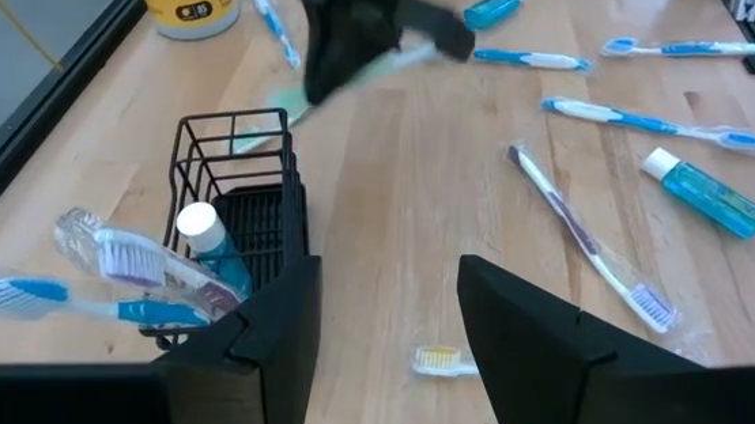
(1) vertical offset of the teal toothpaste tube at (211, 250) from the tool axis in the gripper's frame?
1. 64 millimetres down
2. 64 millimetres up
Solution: 1. 64 millimetres down
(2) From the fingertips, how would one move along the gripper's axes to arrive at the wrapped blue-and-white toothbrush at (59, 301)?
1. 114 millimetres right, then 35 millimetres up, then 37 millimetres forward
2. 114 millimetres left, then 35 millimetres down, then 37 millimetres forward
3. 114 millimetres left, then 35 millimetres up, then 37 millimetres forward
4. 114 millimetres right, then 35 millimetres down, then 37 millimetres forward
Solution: 2. 114 millimetres left, then 35 millimetres down, then 37 millimetres forward
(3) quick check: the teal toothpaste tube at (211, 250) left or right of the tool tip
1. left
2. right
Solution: 1. left
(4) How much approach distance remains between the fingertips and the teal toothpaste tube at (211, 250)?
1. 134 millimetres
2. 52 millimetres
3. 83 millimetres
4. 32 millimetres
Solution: 1. 134 millimetres
